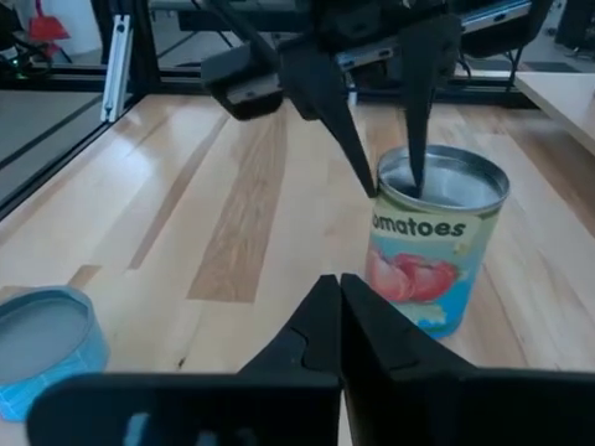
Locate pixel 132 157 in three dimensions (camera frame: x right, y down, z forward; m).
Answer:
(-0.182, -0.071, 0.438)

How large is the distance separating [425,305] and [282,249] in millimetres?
125

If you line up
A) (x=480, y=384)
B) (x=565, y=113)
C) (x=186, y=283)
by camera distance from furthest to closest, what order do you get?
(x=565, y=113) → (x=186, y=283) → (x=480, y=384)

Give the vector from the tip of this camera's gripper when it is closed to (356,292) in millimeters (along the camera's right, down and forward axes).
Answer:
(4, -4, -20)

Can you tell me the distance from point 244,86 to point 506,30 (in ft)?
0.48

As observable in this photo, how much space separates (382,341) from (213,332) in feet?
0.64

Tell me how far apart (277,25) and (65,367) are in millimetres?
924

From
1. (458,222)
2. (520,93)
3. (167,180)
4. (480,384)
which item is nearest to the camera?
(480,384)

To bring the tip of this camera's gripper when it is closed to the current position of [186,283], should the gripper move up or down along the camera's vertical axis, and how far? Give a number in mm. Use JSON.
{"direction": "down", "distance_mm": 23}

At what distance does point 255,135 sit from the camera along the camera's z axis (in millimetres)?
485

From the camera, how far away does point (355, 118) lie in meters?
0.53

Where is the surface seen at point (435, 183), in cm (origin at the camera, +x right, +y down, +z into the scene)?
(7.2, -2.0, 20.9)

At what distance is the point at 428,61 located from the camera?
0.20 m

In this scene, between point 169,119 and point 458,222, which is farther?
point 169,119

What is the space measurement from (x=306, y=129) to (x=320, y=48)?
0.29 meters

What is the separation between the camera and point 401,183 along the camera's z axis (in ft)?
0.67

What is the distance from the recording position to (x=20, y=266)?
29.4 cm

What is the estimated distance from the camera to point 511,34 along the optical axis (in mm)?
219

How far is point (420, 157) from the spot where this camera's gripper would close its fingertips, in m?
0.12

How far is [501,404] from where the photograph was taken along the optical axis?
0.03 meters

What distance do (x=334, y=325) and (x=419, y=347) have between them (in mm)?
16

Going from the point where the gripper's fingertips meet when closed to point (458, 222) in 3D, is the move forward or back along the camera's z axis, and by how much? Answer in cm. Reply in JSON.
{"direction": "forward", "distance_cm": 7.8}

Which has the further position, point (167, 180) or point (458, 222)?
point (167, 180)

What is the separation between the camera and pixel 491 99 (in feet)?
1.87

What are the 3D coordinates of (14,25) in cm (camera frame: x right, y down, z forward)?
(-44.2, -30.8, 61.5)

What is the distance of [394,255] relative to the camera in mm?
210

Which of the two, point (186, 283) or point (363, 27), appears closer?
point (363, 27)
